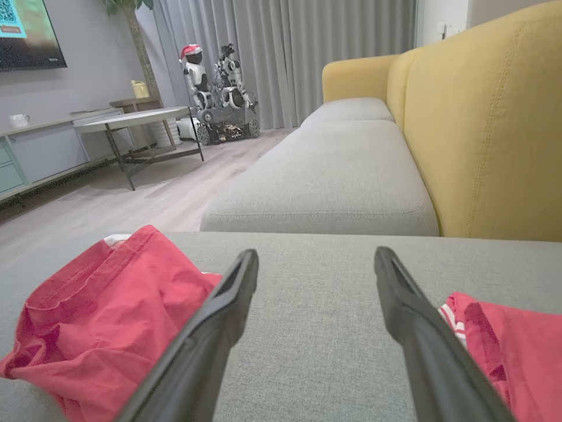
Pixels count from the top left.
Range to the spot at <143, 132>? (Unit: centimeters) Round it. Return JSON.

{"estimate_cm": 342}

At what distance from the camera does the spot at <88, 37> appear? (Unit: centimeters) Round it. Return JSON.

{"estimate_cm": 286}

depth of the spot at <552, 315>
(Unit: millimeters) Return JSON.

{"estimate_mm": 199}

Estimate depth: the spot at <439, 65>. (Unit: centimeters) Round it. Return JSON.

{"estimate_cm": 72}

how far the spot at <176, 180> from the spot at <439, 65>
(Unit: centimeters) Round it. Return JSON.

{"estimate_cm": 191}

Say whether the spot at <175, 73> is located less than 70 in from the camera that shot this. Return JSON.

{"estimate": false}

